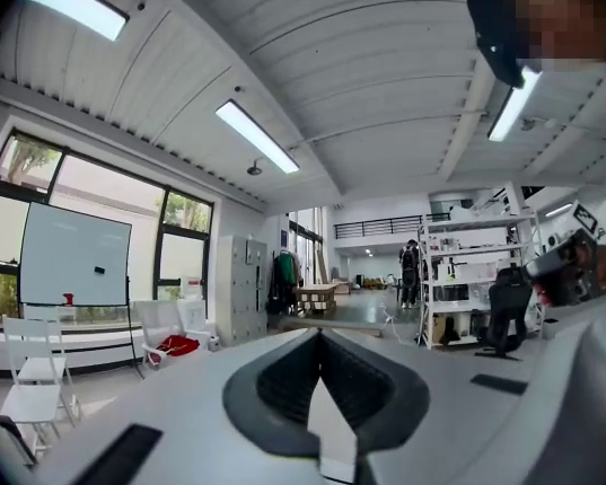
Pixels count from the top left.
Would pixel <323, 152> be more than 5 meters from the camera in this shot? no
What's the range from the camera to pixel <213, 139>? 1.83 meters
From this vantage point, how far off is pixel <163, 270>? 2.11 meters
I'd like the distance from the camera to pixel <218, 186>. 2.73 meters
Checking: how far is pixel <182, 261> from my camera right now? 2.42 meters
